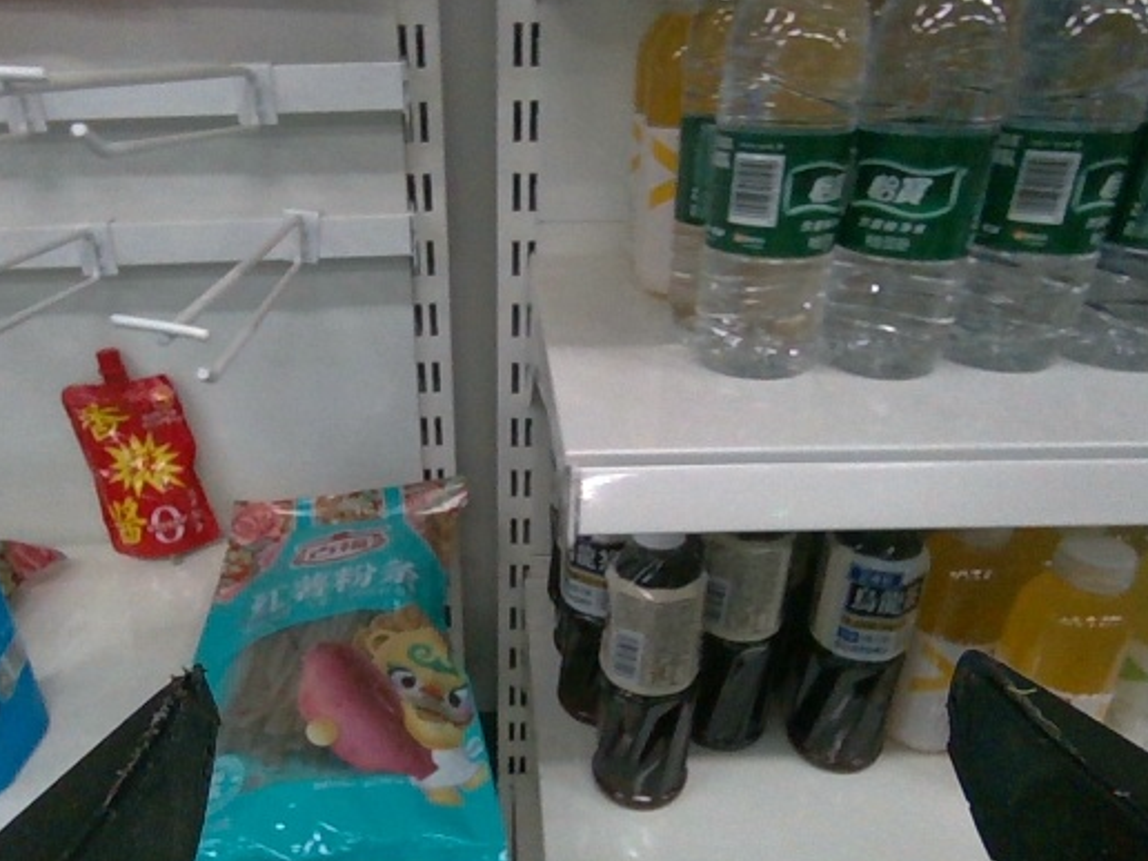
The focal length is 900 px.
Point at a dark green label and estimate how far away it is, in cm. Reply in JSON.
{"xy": [779, 179], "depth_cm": 40.2}
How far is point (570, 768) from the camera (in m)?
0.63
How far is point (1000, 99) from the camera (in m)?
0.39
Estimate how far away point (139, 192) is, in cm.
63.0
